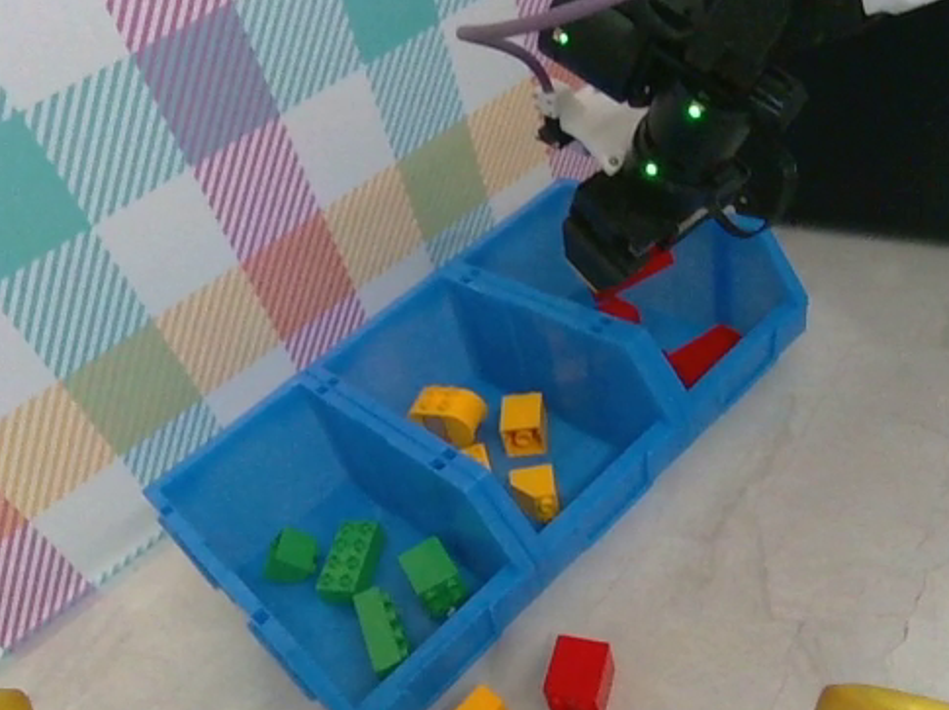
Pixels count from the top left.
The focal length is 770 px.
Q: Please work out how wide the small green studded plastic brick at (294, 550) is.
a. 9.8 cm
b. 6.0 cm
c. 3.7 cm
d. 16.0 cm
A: c.
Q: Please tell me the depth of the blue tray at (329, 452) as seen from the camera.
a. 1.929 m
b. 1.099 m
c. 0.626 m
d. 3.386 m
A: c.
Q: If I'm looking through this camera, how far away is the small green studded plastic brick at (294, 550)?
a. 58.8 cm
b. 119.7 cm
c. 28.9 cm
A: a.
